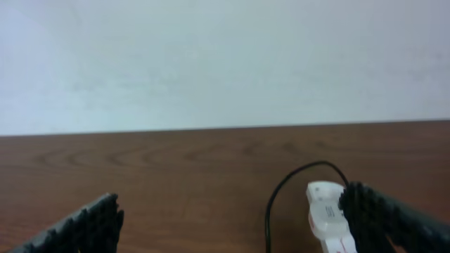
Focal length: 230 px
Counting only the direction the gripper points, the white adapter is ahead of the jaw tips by sixteen centimetres.
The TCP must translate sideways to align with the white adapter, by fourteen centimetres right.
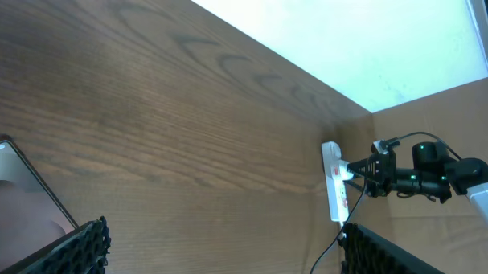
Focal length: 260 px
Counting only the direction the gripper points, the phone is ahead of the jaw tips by twelve centimetres.
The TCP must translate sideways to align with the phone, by twenty-one centimetres left.
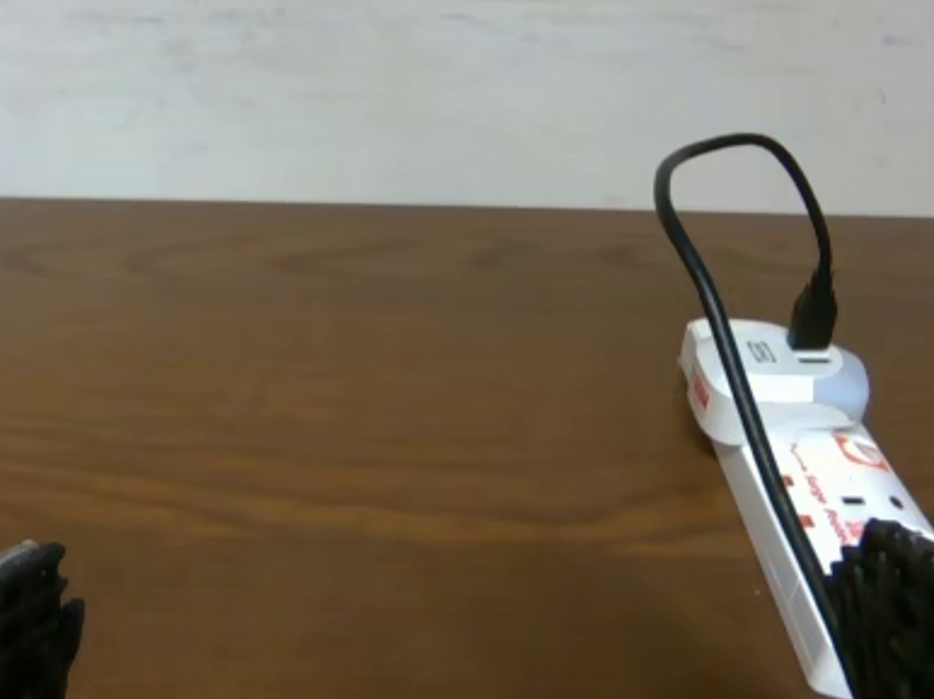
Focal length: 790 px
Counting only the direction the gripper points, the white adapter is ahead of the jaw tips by eighteen centimetres.
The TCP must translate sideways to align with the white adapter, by sixteen centimetres right.
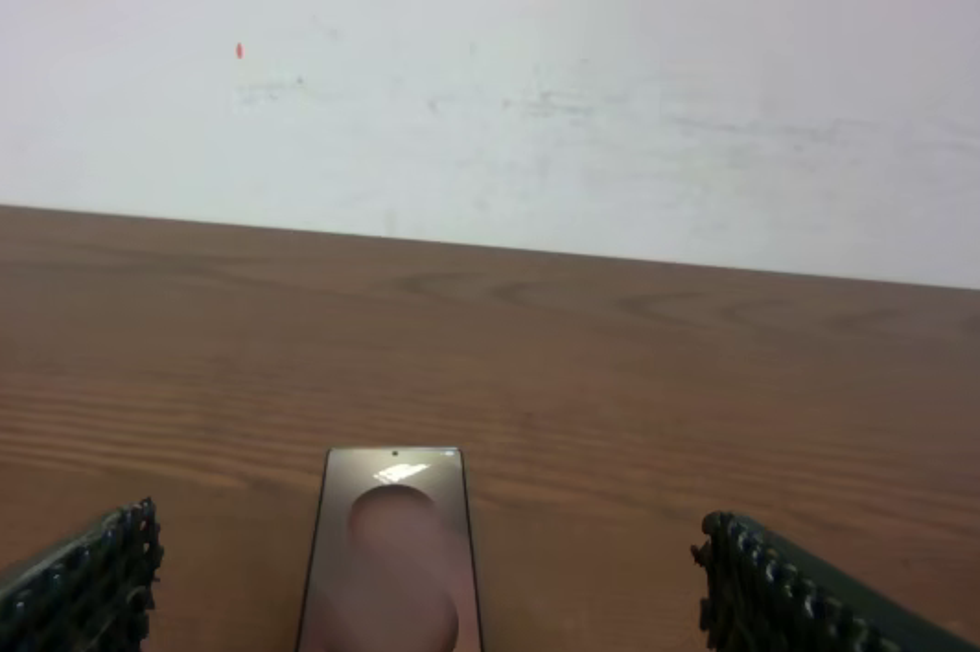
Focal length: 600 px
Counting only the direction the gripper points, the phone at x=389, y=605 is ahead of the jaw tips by eleven centimetres.
